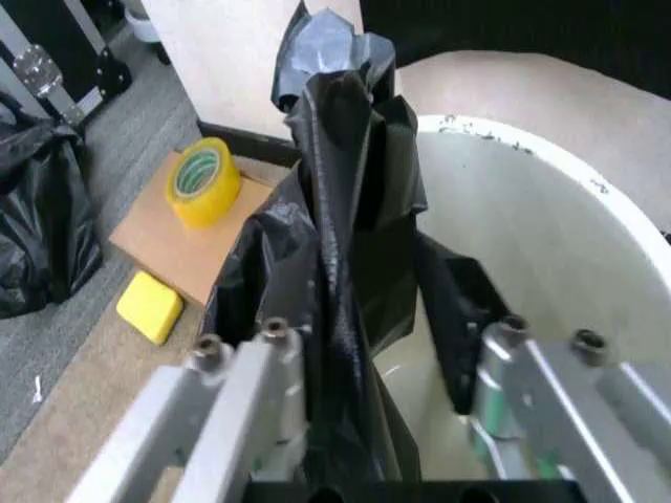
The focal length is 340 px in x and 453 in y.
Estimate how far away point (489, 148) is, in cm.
21.7
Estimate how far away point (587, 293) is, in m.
0.199
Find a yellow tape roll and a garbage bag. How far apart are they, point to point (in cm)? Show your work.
Yellow tape roll: pixel (203, 182), depth ≈ 60.6 cm
Garbage bag: pixel (49, 250), depth ≈ 67.2 cm
Difference in the image plane ≈ 34.6 cm
Depth difference = 67.2 − 60.6 = 6.6 cm
Distance = √(difference in the image plane² + depth difference²) = √(34.6² + 6.6²) = 35.2 cm
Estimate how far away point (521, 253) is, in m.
0.234
